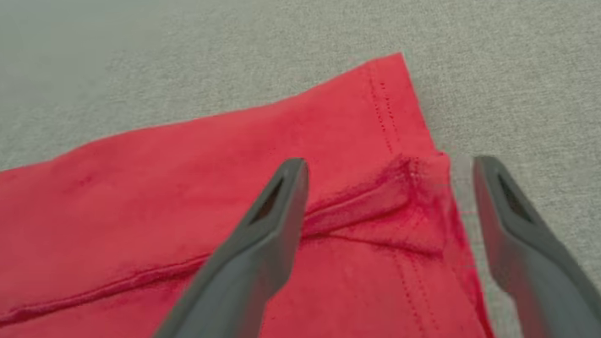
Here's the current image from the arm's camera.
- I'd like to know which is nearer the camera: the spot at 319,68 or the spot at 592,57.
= spot at 592,57
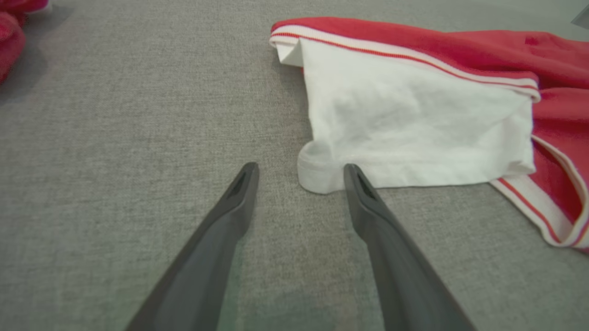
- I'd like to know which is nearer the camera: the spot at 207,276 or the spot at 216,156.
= spot at 207,276
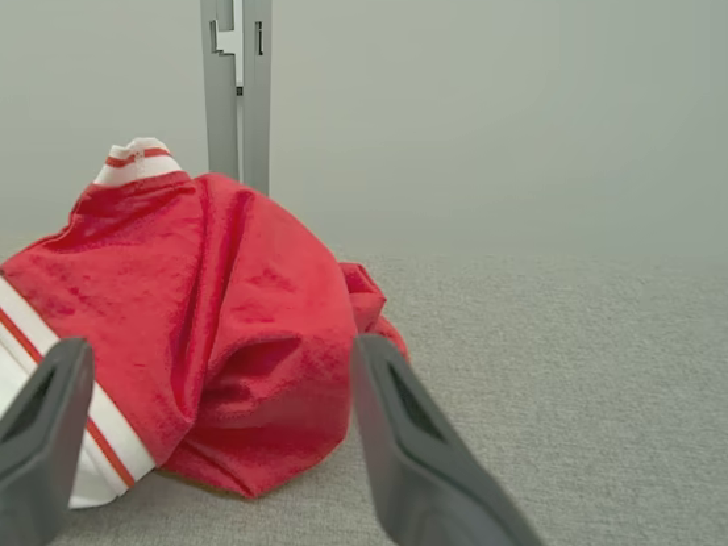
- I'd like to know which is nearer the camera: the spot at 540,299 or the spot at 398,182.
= spot at 540,299
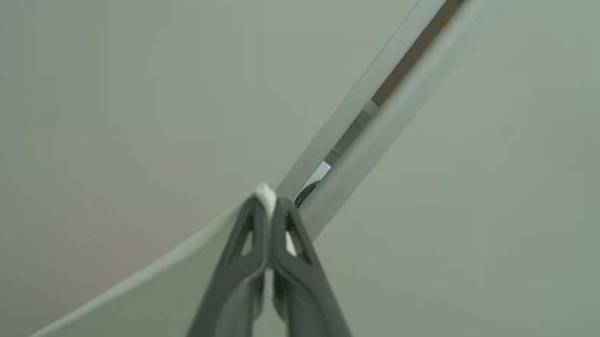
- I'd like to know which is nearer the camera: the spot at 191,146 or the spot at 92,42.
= spot at 92,42
